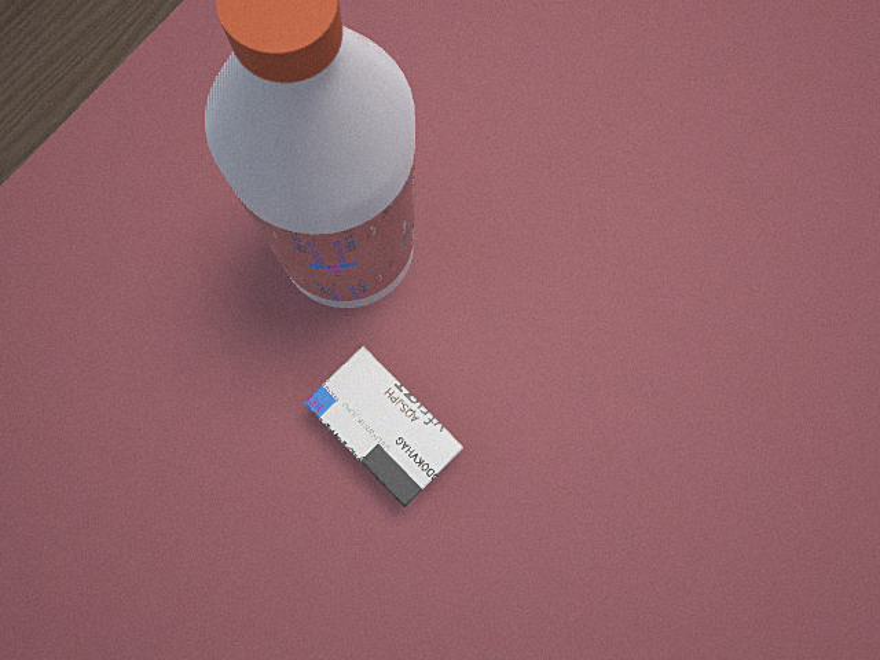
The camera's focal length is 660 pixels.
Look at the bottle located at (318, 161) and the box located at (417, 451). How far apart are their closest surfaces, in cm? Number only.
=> 2.4
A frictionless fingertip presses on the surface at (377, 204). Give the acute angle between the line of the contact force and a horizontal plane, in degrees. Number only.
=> 0
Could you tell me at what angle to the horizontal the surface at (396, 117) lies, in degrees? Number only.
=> 60
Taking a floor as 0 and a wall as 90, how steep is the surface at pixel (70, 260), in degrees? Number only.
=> 0
